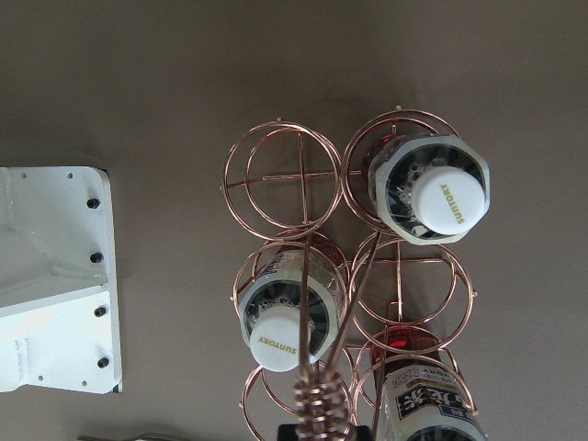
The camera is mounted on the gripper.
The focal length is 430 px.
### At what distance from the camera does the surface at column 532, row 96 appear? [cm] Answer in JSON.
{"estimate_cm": 37.6}

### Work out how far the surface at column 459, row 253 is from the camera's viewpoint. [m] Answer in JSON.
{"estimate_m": 0.405}

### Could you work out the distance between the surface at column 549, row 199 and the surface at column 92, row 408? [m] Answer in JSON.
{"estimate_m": 0.549}

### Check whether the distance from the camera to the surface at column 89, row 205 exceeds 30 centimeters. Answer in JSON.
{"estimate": true}

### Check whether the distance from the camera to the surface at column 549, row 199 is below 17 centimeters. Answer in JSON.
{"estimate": false}

